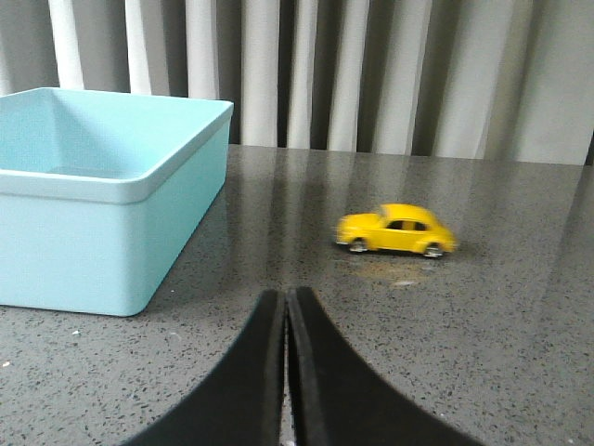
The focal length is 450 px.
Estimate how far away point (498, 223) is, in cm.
51.3
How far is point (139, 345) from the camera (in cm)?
29.6
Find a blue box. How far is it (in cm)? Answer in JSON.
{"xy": [91, 211], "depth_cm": 28.0}
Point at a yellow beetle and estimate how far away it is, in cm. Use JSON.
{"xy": [401, 227], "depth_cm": 42.5}
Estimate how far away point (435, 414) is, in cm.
25.6
